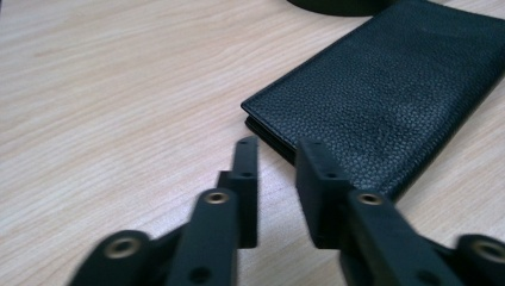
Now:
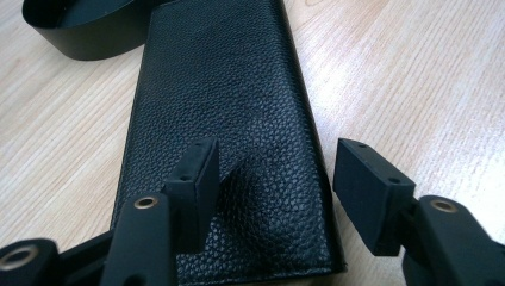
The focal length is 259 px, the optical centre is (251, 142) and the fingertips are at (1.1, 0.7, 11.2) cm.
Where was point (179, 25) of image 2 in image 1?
[415, 18]
